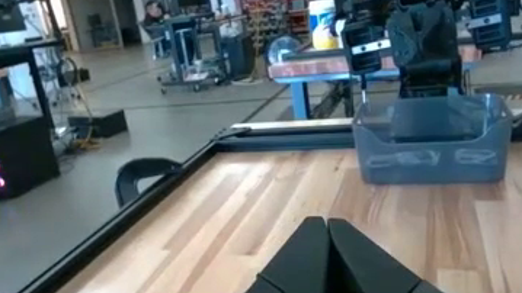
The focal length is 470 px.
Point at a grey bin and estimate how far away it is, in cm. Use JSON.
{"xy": [410, 124], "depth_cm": 72.0}
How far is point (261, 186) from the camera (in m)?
0.665
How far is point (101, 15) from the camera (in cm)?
519.2
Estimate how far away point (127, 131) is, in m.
4.712
